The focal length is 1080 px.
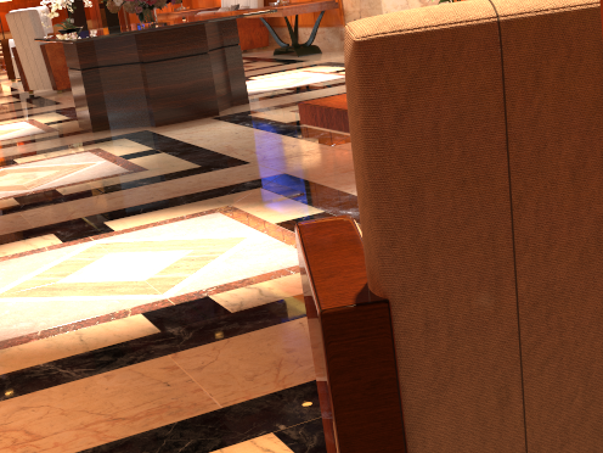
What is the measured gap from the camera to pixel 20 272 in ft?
14.5

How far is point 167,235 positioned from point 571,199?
10.9 feet

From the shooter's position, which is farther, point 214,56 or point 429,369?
point 214,56

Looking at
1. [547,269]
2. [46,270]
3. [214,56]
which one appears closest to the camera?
[547,269]

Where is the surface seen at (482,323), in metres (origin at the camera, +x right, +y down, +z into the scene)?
(0.26, 0.14, 1.56)

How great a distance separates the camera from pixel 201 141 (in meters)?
7.26

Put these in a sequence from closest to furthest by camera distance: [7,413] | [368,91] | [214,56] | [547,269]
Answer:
[368,91] → [547,269] → [7,413] → [214,56]

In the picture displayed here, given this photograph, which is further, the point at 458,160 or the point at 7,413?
the point at 7,413

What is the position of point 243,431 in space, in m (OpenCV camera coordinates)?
(-0.14, 0.49, 2.56)

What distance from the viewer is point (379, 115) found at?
4.72 feet

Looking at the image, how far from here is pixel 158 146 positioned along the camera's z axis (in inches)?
288

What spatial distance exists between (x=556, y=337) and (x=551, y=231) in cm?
17

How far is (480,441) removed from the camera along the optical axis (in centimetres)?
164

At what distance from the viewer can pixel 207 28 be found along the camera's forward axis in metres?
8.59

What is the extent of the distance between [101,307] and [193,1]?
54.1 feet

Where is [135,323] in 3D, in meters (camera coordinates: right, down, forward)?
(-0.54, 0.31, 3.53)

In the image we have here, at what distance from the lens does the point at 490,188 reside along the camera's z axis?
4.89 feet

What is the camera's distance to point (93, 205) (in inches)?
221

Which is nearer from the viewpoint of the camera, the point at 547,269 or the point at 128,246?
the point at 547,269

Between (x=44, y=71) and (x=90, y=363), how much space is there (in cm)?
980

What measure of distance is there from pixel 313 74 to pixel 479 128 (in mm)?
9272

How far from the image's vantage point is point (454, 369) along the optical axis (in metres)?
1.59

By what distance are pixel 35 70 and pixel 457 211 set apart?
38.4ft
